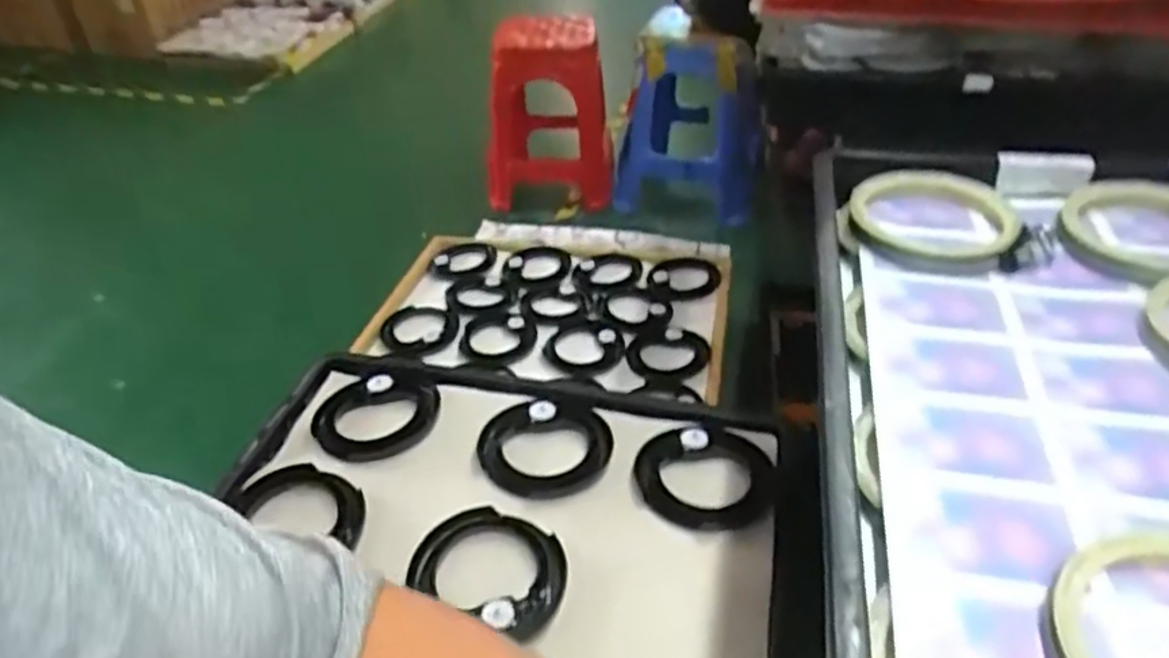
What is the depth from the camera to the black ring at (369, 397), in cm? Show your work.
Opposite edges: (312, 436), (439, 393)
Physical size across the line of sight ≈ 14.3 cm
Apparent size = sqrt((439 - 312)^2 + (436 - 393)^2) = 134 px
Focal length ≈ 770 px
Depth = focal length * physical size / apparent size = 770 * 14.3 / 134 = 82.2 cm
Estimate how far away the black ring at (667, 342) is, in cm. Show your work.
Opposite edges: (625, 354), (711, 354)
Physical size across the line of sight ≈ 14.1 cm
Apparent size = 711 - 625 = 86 px
Depth = focal length * physical size / apparent size = 770 * 14.1 / 86 = 126.2 cm
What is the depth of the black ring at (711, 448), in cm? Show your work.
Opposite edges: (633, 477), (775, 477)
Physical size across the line of sight ≈ 13.8 cm
Apparent size = 775 - 633 = 142 px
Depth = focal length * physical size / apparent size = 770 * 13.8 / 142 = 74.8 cm
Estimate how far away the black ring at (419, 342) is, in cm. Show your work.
Opposite edges: (379, 329), (457, 332)
Physical size across the line of sight ≈ 13.9 cm
Apparent size = sqrt((457 - 379)^2 + (332 - 329)^2) = 78 px
Depth = focal length * physical size / apparent size = 770 * 13.9 / 78 = 137.2 cm
